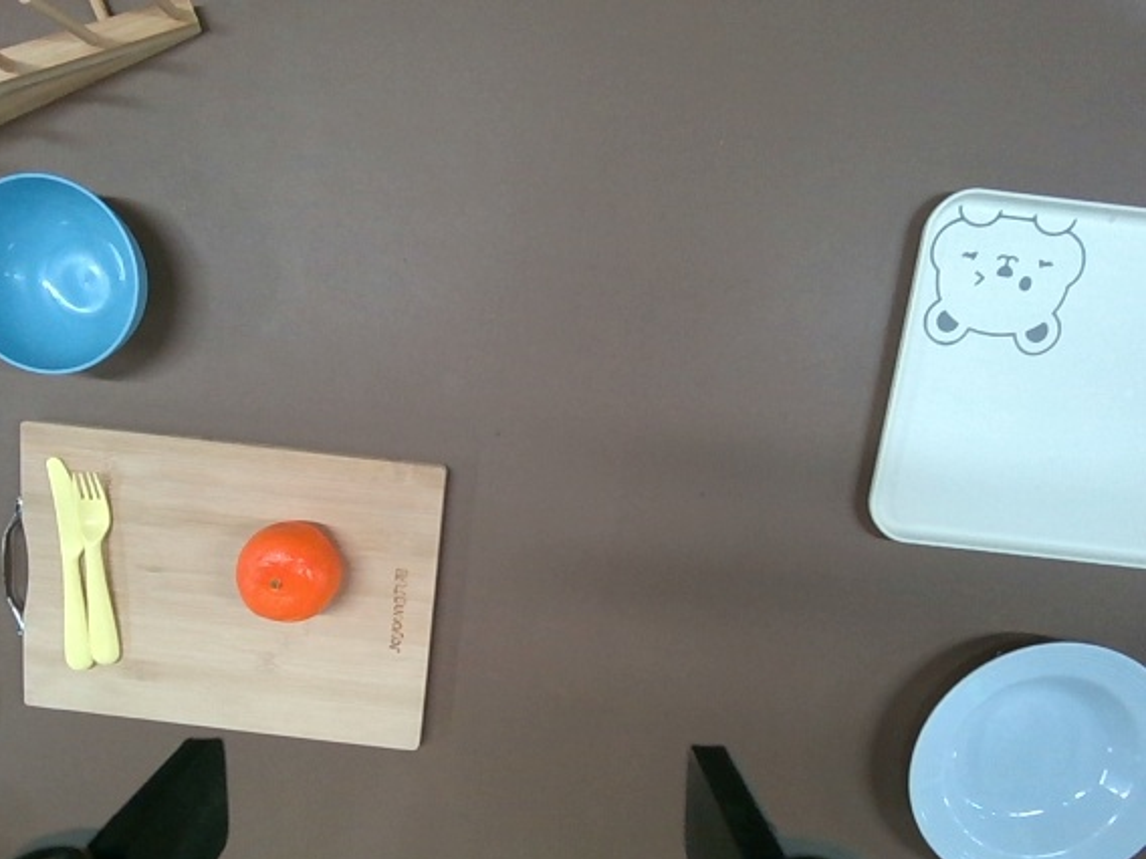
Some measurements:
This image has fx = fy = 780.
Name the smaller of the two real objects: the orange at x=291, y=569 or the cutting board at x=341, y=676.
The orange.

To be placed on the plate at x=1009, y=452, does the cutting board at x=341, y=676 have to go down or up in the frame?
Up.

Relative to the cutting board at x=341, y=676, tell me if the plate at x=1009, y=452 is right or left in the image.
Right.

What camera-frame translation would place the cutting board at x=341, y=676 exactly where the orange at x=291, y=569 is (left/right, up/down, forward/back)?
20 mm left, 94 mm up, 75 mm back.

